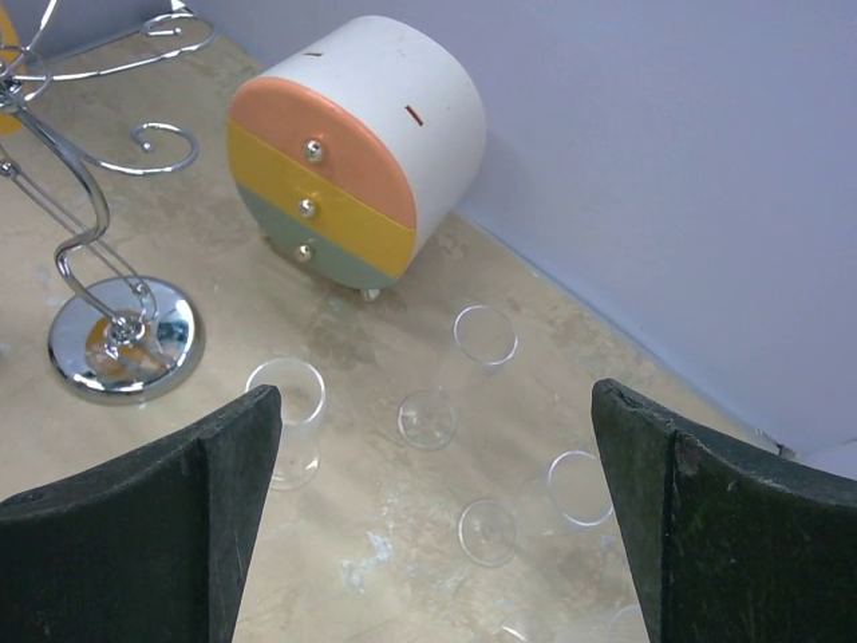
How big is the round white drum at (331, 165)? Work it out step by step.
Actual size: about 27.9 cm
Edge pixels: (274, 242), (429, 38)
Size in pixels = sqrt((429 - 274)^2 + (242 - 38)^2) = 256 px
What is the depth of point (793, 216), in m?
0.53
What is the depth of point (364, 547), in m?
0.52
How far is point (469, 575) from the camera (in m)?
0.53
